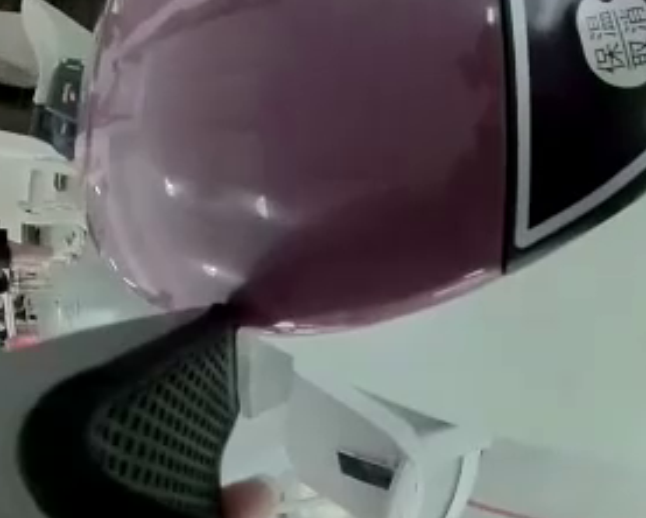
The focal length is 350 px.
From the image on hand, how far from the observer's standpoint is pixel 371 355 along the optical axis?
1.204 ft

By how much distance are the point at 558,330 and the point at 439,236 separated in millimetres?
243

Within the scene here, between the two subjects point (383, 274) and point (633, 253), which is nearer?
point (383, 274)

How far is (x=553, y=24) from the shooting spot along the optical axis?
0.04 m

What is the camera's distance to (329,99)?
3.19 inches

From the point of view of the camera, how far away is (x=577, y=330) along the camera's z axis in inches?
9.21

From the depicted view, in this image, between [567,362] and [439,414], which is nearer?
[567,362]

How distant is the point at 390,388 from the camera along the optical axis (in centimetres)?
35.8

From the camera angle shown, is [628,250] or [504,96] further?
[628,250]

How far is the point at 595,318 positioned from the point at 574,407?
8.1 centimetres

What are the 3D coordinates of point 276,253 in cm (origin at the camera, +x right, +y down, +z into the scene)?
(-1.3, -0.1, 10.6)

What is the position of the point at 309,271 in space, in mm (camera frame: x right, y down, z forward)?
(-3, 3, 87)

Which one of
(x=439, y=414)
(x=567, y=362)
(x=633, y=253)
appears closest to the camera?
(x=633, y=253)

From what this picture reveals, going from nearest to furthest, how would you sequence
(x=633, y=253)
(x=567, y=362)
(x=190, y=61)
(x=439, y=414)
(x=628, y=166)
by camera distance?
1. (x=628, y=166)
2. (x=190, y=61)
3. (x=633, y=253)
4. (x=567, y=362)
5. (x=439, y=414)

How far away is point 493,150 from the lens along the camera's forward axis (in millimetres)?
71

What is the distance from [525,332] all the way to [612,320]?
69 millimetres

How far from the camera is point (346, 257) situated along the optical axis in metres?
0.08

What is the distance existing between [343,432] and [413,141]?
86.4 cm

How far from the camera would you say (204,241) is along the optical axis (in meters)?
0.12

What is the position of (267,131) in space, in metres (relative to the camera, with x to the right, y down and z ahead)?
(-0.016, -0.033, 0.093)

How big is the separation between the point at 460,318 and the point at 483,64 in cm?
27.3

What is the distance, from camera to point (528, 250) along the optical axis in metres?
0.06

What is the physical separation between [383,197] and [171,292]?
0.315ft
